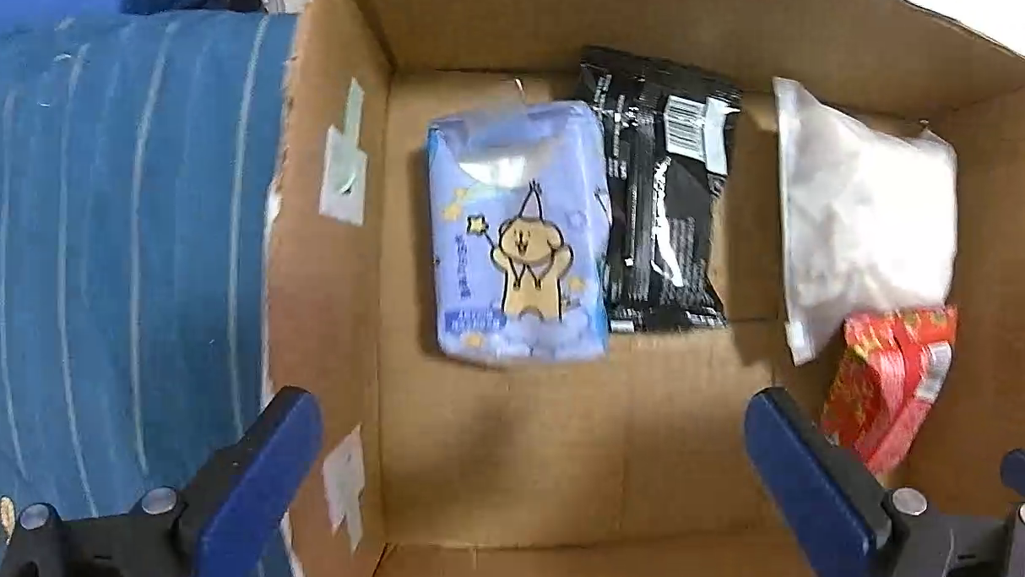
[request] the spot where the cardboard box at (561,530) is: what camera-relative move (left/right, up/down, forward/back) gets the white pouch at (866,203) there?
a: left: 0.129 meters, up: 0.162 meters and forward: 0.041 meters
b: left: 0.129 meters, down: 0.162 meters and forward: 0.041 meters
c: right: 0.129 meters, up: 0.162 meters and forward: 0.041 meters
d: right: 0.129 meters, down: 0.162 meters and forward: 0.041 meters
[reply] b
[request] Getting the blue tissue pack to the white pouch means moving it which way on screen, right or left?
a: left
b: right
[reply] b
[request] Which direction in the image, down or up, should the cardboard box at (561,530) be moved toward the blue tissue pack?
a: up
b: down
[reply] a
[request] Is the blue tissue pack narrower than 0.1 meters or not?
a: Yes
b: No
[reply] a
